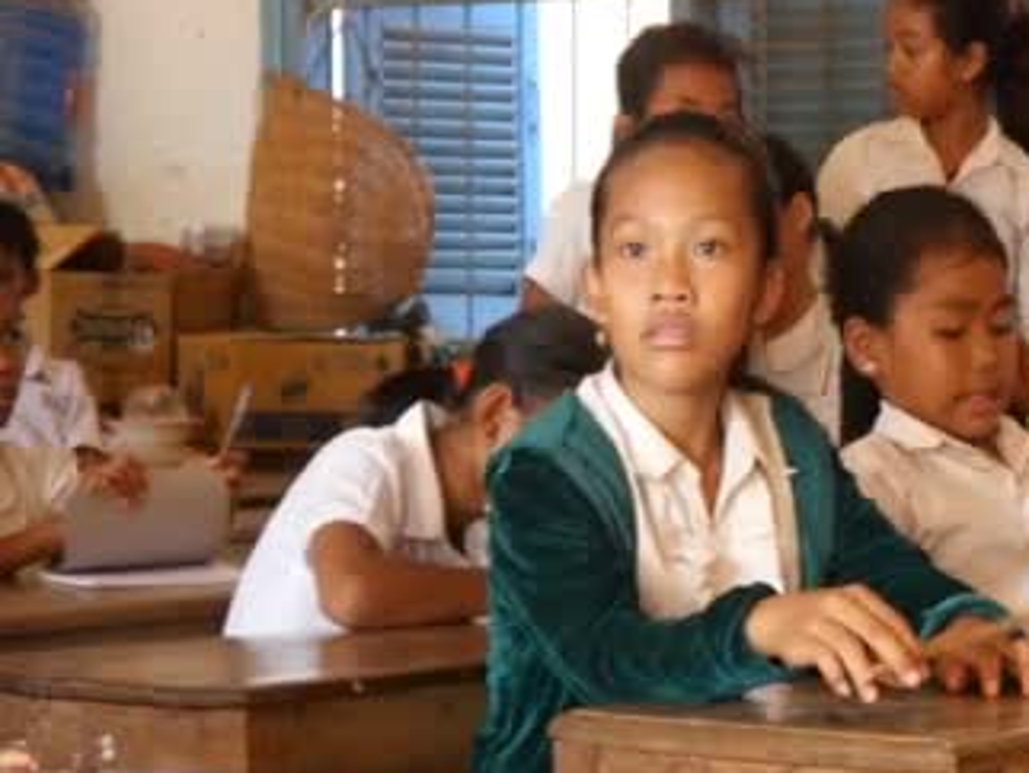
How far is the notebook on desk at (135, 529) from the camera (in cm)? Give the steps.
Edge pixels: (62, 522), (232, 510)
True size ~ 21.7 cm
Apparent size = sqrt((232 - 62)**2 + (522 - 510)**2) = 170 px
Focal length ~ 3410 px
Distance = focal length * true size / apparent size = 3410 * 21.7 / 170 = 435.3 cm
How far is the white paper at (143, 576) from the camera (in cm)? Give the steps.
Edge pixels: (39, 579), (239, 573)
True size ~ 24.7 cm
Apparent size = sqrt((239 - 39)**2 + (579 - 573)**2) = 200 px
Distance = focal length * true size / apparent size = 3410 * 24.7 / 200 = 421.1 cm
